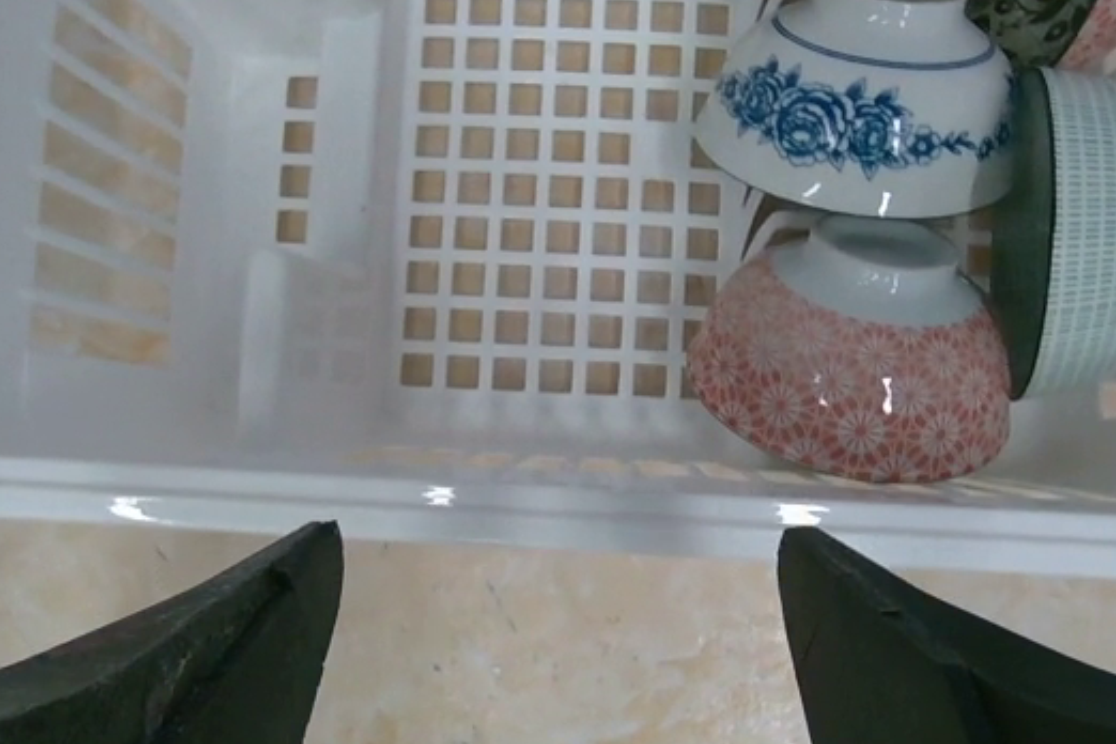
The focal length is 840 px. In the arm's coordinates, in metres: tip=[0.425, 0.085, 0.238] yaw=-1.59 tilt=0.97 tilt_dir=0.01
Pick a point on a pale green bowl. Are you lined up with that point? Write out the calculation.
Pale green bowl: pixel (1110, 231)
Spot straight below the gripper: (572, 523)
Error right in the picture ≈ 0.153 m
Error up in the picture ≈ 0.083 m
Picture right, in the arm's axes = (cos(yaw), sin(yaw)) = (cos(-1.59), sin(-1.59)) = (-0.019, -1.000)
Picture up, in the arm's axes = (-sin(yaw), cos(yaw)) = (1.000, -0.019)
Move = error right × picture right + error up × picture up = 0.153 × (-0.019, -1.000) + 0.083 × (1.000, -0.019) = (0.080, -0.155) m
New position = tip + move = (0.425, 0.085) + (0.080, -0.155) = (0.505, -0.070) m
Distance to move = √(0.080² + (-0.155)²) = 0.174 m
Lined up (within 0.02 m)? 0.174 ≥ 0.02, so no
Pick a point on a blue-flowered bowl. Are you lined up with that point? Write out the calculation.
Blue-flowered bowl: pixel (860, 116)
Spot straight below the gripper: (572, 523)
Error right in the picture ≈ 0.088 m
Error up in the picture ≈ 0.126 m
Picture right, in the arm's axes = (cos(yaw), sin(yaw)) = (cos(-1.59), sin(-1.59)) = (-0.019, -1.000)
Picture up, in the arm's axes = (-sin(yaw), cos(yaw)) = (1.000, -0.019)
Move = error right × picture right + error up × picture up = 0.088 × (-0.019, -1.000) + 0.126 × (1.000, -0.019) = (0.124, -0.090) m
New position = tip + move = (0.425, 0.085) + (0.124, -0.090) = (0.549, -0.005) m
Distance to move = √(0.124² + (-0.090)²) = 0.153 m
Lined up (within 0.02 m)? 0.153 ≥ 0.02, so no
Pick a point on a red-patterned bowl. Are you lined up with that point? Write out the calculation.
Red-patterned bowl: pixel (851, 375)
Spot straight below the gripper: (572, 523)
Error right in the picture ≈ 0.084 m
Error up in the picture ≈ 0.045 m
Picture right, in the arm's axes = (cos(yaw), sin(yaw)) = (cos(-1.59), sin(-1.59)) = (-0.019, -1.000)
Picture up, in the arm's axes = (-sin(yaw), cos(yaw)) = (1.000, -0.019)
Move = error right × picture right + error up × picture up = 0.084 × (-0.019, -1.000) + 0.045 × (1.000, -0.019) = (0.043, -0.085) m
New position = tip + move = (0.425, 0.085) + (0.043, -0.085) = (0.468, 0.000) m
Distance to move = √(0.043² + (-0.085)²) = 0.095 m
Lined up (within 0.02 m)? 0.095 ≥ 0.02, so no
